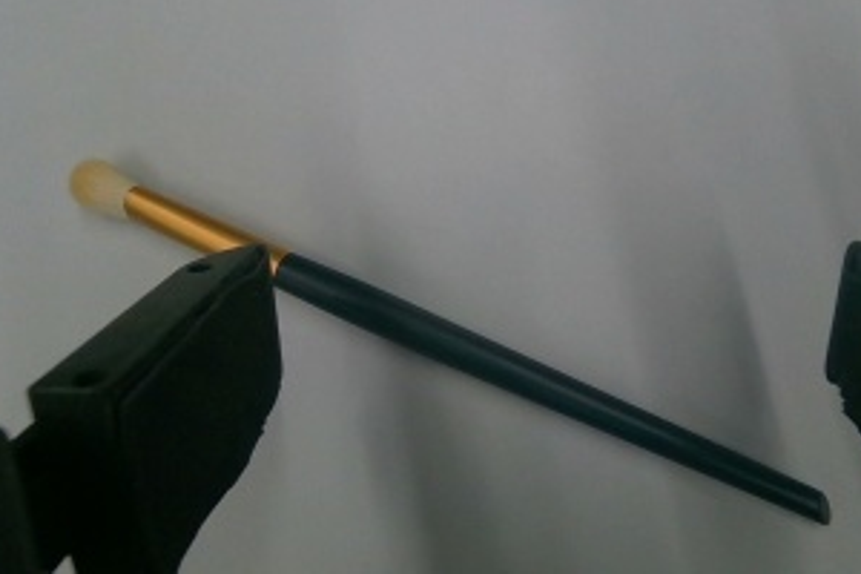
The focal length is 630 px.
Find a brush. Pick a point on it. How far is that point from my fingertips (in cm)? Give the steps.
Where the fingertips would meet: pixel (544, 265), depth ~ 11.2 cm
Brush: pixel (463, 345), depth ~ 11.7 cm
Ahead = object depth - fingertip depth = 11.7 - 11.2 = 0.5 cm
Right of the fingertips ~ -1.5 cm
Down from the fingertips ~ 1.5 cm
Total distance = sqrt(ahead**2 + right**2 + down**2) = sqrt(0.5**2 + (-1.5)**2 + 1.5**2) = 2.2 cm
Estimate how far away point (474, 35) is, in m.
0.130
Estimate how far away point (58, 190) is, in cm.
13.3
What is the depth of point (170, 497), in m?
0.064
